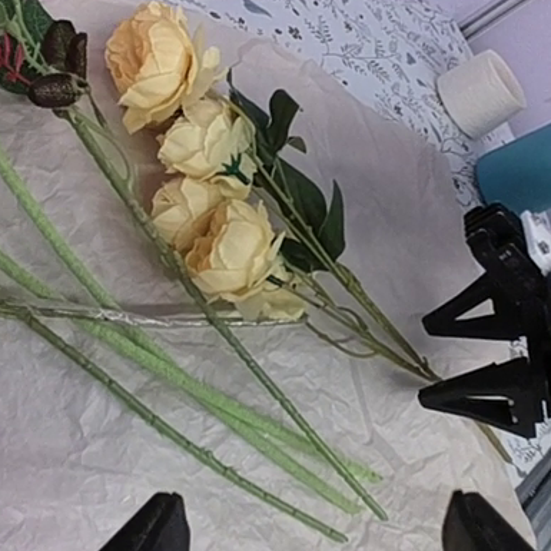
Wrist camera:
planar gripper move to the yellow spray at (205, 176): 0.055 metres to the left; 0.028 metres up
